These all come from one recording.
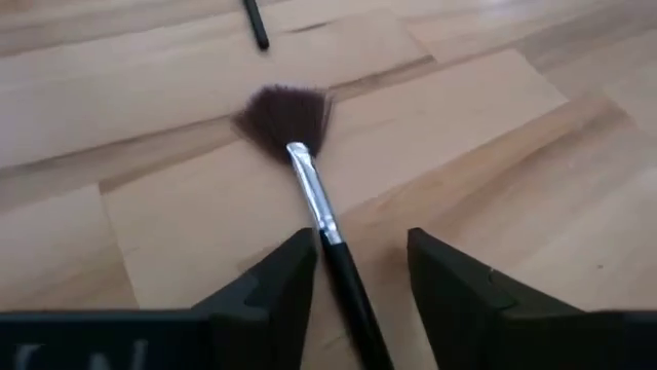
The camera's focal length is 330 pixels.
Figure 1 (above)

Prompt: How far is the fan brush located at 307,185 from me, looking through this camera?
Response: Around 4 inches.

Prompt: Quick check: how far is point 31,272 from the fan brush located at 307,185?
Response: 3 inches or so.

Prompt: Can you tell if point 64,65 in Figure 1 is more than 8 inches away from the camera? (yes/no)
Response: no

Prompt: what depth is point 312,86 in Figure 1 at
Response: Point 312,86 in Figure 1 sits about 5 inches away.

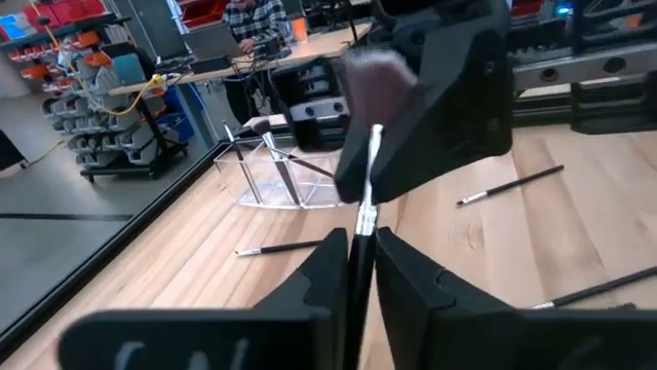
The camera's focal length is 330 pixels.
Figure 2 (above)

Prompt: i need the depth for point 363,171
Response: Approximately 4 inches.

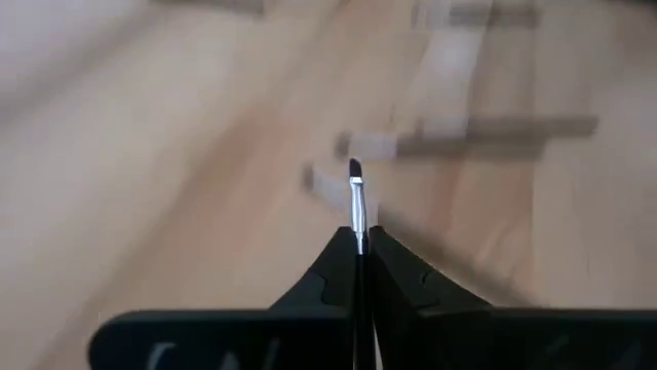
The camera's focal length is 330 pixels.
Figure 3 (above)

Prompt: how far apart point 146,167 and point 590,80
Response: roughly 14 inches

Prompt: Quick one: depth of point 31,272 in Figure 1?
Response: Roughly 4 inches from the viewpoint.

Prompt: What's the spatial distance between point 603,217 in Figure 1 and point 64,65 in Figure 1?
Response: It comes to 9 inches.

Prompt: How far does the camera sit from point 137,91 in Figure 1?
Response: Close to 5 inches.

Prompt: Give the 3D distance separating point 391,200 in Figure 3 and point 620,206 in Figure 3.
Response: Close to 6 inches.

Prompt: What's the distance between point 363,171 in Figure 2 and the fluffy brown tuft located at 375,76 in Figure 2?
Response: 2 inches or so.

